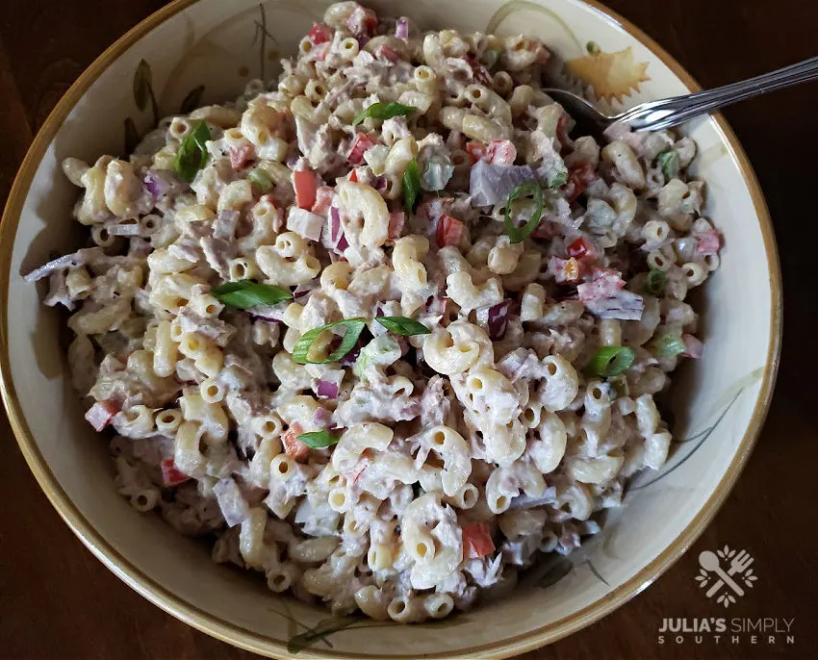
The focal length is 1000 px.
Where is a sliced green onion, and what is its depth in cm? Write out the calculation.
Position in the image: (250, 293)
Edge pixels: (213, 293), (292, 294)
Size in pixels = √((292 - 213)² + (294 - 293)²) = 79 px
Physical size ≈ 2.9 cm
Distance from the camera = focal length × physical size / size in pixels = 1000 × 2.9 / 79 = 36.7 cm
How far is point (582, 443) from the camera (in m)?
0.360
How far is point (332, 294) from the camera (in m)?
0.356
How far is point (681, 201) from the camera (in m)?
0.392
